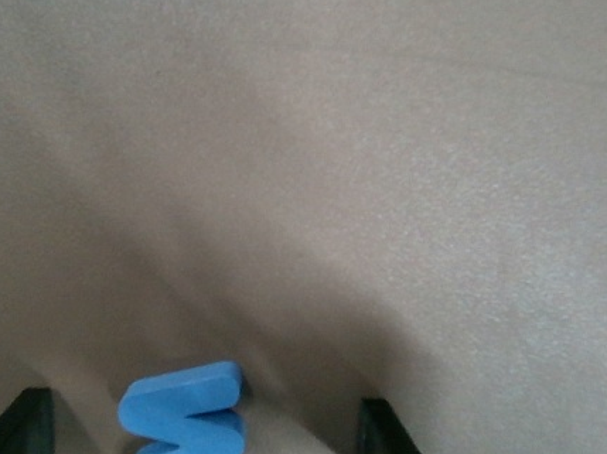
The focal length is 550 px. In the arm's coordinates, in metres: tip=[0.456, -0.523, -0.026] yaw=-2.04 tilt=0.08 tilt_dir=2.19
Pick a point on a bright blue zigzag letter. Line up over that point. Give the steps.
Bright blue zigzag letter: pixel (181, 410)
Going straight down, the gripper lands at: (206, 422)
Error right in the picture ≈ -0.003 m
Error up in the picture ≈ 0.017 m
Picture right, in the arm's axes = (cos(yaw), sin(yaw)) = (cos(-2.04), sin(-2.04)) = (-0.452, -0.892)
Picture up, in the arm's axes = (-sin(yaw), cos(yaw)) = (0.892, -0.452)
Move = error right × picture right + error up × picture up = -0.003 × (-0.452, -0.892) + 0.017 × (0.892, -0.452) = (0.017, -0.005) m
Target = tip + move = (0.456, -0.523) + (0.017, -0.005) = (0.473, -0.528) m
Distance to move = √(0.017² + (-0.005)²) = 0.018 m
Lined up to begin with (within 0.02 m)? 0.018 < 0.02, so yes
